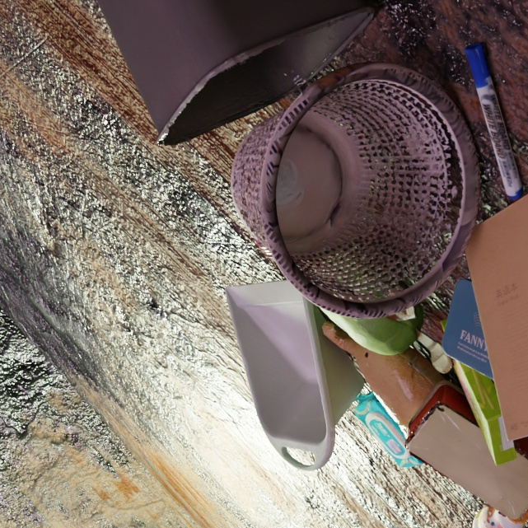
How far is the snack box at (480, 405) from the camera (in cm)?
84.3
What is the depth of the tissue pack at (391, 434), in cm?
110.7
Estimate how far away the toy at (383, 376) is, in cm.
99.7
